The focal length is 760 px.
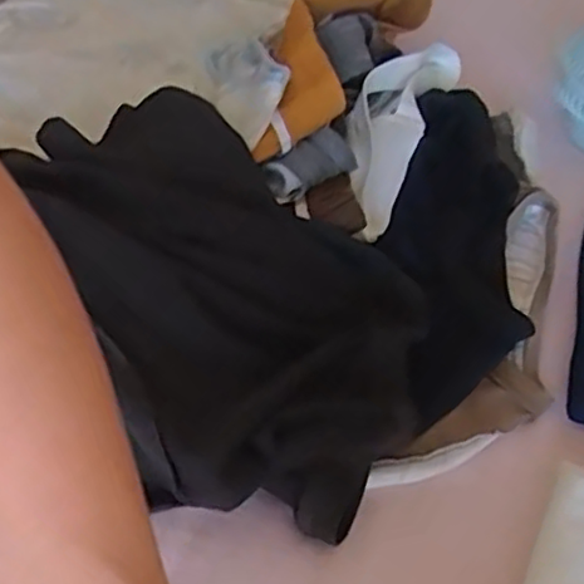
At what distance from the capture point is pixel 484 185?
1.984ft

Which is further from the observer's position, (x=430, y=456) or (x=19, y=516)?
(x=430, y=456)

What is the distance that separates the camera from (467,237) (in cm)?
57.7

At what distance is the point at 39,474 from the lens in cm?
22.5

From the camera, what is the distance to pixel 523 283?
57.9 centimetres

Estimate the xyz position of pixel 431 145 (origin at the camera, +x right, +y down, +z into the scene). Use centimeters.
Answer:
(11.5, -11.9, 62.7)

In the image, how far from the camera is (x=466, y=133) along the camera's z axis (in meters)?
0.640

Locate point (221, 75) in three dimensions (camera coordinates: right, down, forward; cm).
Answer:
(-5.4, -17.0, 63.4)

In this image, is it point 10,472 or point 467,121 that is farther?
point 467,121

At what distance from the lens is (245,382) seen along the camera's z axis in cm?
45.0

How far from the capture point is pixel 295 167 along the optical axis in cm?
54.8

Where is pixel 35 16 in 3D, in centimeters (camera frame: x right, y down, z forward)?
(-26.4, -28.4, 85.8)

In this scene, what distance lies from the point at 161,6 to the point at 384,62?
0.346 metres

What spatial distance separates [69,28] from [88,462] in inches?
28.32

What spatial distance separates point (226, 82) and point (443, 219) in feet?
0.655

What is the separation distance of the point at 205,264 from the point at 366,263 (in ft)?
0.349

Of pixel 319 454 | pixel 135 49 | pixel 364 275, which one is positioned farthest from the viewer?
pixel 135 49

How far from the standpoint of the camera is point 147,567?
0.227 m

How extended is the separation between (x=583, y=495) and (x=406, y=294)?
0.560 ft

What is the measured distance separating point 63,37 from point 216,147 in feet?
1.219

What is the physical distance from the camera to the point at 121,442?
24.4cm

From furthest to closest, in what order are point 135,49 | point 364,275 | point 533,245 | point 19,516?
point 135,49
point 533,245
point 364,275
point 19,516

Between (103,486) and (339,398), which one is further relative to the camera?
(339,398)
